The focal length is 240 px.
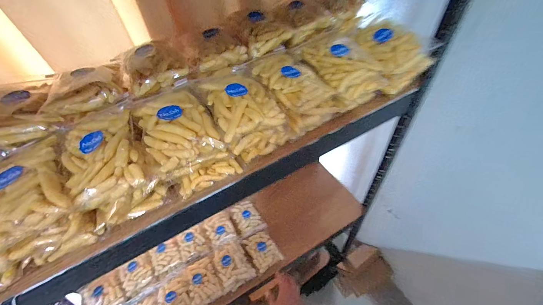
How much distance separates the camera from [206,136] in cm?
29.5

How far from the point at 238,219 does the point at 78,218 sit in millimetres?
600

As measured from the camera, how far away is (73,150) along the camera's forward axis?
0.277 metres

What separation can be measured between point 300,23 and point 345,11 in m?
0.093

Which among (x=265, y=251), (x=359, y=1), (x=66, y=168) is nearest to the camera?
(x=66, y=168)

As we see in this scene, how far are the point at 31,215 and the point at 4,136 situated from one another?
109 millimetres

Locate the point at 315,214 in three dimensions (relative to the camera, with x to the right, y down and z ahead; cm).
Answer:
(15.4, 21.6, 84.2)

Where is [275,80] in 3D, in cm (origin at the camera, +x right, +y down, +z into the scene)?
(0.6, -10.0, 33.8)

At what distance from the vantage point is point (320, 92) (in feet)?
1.104

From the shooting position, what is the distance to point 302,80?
1.117ft

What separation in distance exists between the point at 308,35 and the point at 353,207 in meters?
0.589

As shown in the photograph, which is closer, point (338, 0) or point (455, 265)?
point (338, 0)

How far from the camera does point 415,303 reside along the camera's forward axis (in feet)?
3.556

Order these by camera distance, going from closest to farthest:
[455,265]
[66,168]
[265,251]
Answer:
[66,168] → [265,251] → [455,265]

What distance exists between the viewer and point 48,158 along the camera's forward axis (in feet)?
0.881

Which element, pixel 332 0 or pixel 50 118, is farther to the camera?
pixel 332 0

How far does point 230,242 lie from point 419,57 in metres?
0.655

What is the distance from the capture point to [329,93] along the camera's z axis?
0.345 metres

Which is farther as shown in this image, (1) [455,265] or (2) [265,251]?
(1) [455,265]

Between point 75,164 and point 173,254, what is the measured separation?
57.1 centimetres

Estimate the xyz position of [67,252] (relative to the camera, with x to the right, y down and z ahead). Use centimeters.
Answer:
(-22.9, 11.2, 27.3)

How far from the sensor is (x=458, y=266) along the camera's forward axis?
0.853m

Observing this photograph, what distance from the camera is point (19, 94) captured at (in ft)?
0.978
